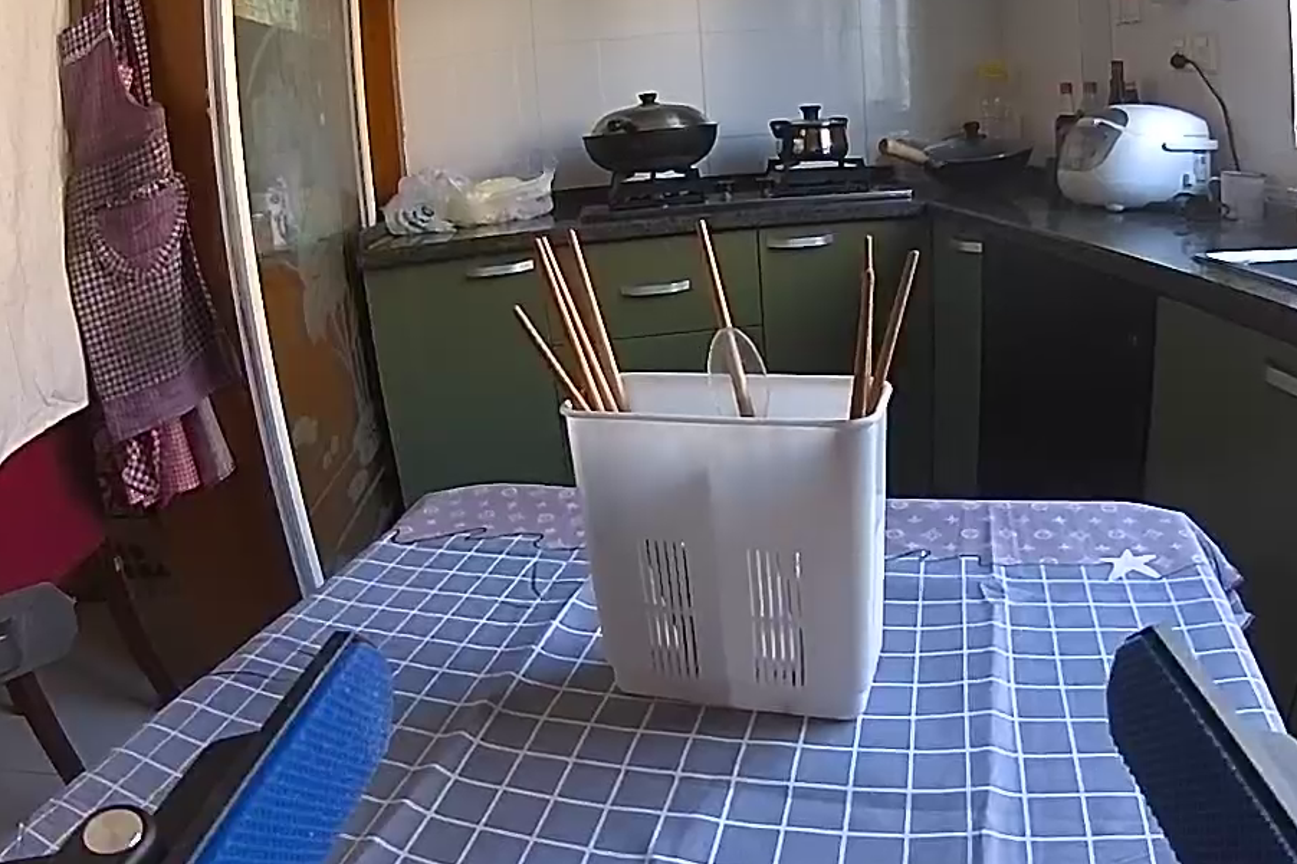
Hey, how would you shift the white utensil holder @ x=734, y=539 so it ends up where the stove @ x=693, y=189 is? Use the camera's left/right, up/down and forward/back. Left 10.5 centimetres, up 57.2 centimetres, forward 170.5 centimetres.
Given a maximum jaw aperture of 30 centimetres, is the white utensil holder @ x=734, y=539 too wide to be grasped between the jaws? Return a boolean. False
